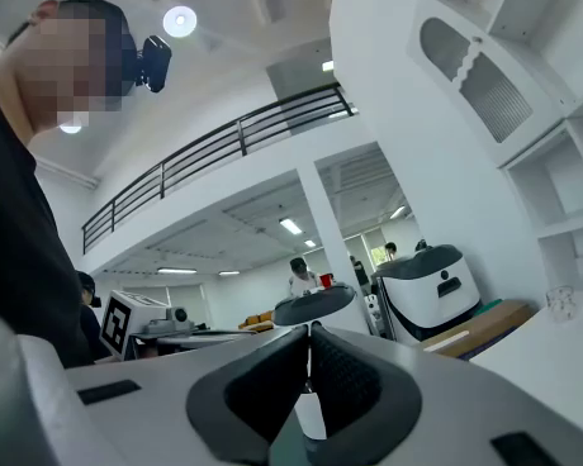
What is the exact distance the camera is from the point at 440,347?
1.925ft

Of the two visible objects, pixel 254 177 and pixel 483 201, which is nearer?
pixel 483 201

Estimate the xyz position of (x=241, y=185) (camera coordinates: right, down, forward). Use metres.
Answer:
(-0.620, -0.584, 2.319)

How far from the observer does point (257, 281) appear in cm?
512.8

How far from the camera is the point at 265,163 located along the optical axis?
227.2cm

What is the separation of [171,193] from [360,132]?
2.72 meters

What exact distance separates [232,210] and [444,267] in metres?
2.91

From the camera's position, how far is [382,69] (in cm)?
121.5

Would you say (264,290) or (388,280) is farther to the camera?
(264,290)

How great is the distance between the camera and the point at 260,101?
2.97 metres

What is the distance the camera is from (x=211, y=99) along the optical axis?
306.2 cm

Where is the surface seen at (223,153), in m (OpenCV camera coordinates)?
(-1.055, -1.214, 2.799)

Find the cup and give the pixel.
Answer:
[560,299]

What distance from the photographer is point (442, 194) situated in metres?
1.14

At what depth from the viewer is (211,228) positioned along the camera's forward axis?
10.801 ft

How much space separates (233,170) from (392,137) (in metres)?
1.88

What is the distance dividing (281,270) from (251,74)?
447.9 cm

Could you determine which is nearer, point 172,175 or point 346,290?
point 346,290
